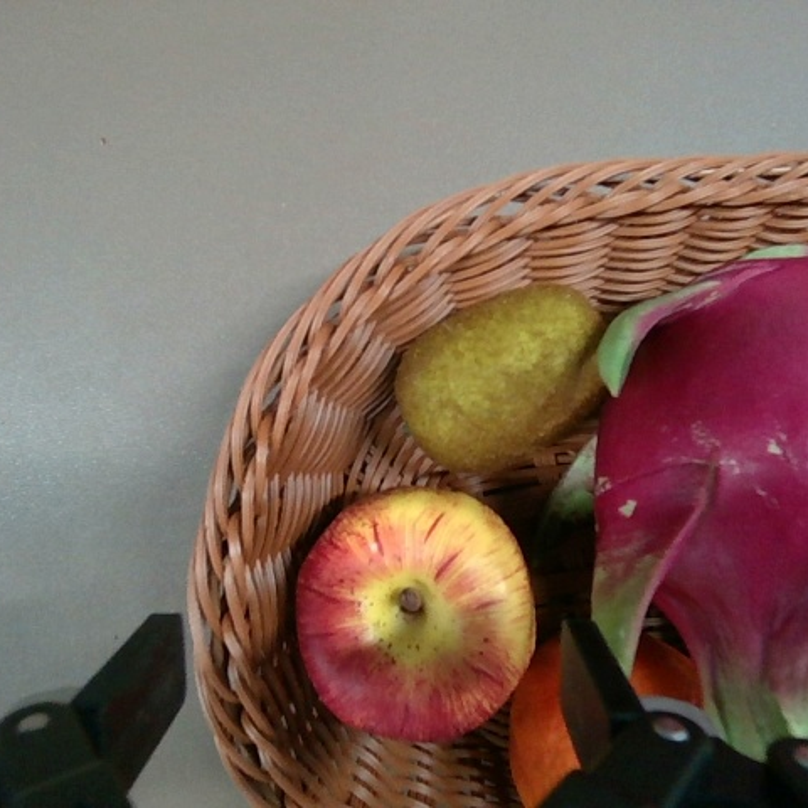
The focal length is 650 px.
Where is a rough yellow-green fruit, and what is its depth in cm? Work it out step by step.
Location: (497, 379)
Edge pixels: (408, 427), (604, 329)
Size in pixels = √((604 − 408)² + (427 − 329)²) = 219 px
Physical size ≈ 6.3 cm
Distance from the camera = focal length × physical size / size in pixels = 650 × 6.3 / 219 = 18.7 cm
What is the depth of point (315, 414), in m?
0.19
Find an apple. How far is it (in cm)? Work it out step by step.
Location: (414, 593)
Edge pixels: (415, 489), (415, 739)
Size in pixels = 739 − 489 = 250 px
Physical size ≈ 6.7 cm
Distance from the camera = focal length × physical size / size in pixels = 650 × 6.7 / 250 = 17.4 cm
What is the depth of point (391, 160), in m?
0.24
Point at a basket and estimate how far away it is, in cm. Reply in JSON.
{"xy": [623, 231], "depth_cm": 19.4}
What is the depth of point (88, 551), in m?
0.24
